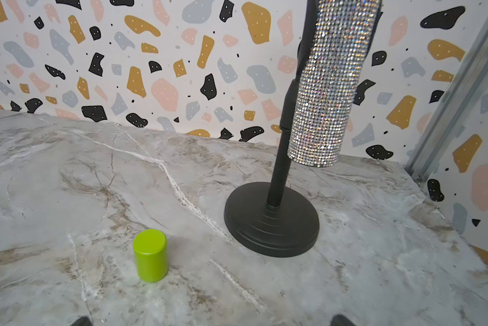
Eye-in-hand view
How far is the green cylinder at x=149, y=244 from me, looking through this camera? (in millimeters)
around 213 mm

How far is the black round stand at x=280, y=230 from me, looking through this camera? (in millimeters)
around 263 mm

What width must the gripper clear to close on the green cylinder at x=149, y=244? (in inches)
around 1.1 in

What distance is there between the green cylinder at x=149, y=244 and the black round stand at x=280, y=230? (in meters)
around 0.139 m

